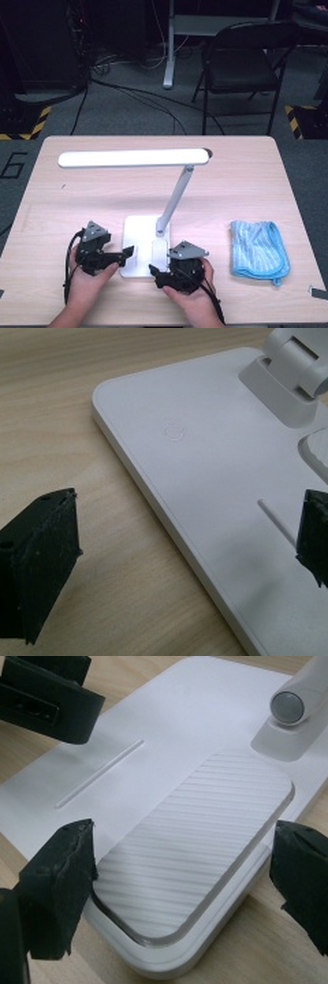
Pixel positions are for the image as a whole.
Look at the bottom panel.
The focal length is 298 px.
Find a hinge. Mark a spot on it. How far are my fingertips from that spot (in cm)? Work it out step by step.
Where the fingertips would meet: at (180, 836), depth ≈ 11.2 cm
Hinge: at (297, 708), depth ≈ 11.3 cm
Forward = object depth − fingertip depth = 11.3 − 11.2 = 0.1 cm
Right of the fingertips ≈ 4.5 cm
Down from the fingertips ≈ -4.9 cm
Distance = √(forward² + right² + down²) = √(0.1² + 4.5² + (-4.9)²) = 6.7 cm
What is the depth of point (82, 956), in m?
0.106
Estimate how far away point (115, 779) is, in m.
0.138
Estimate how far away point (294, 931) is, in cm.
10.4
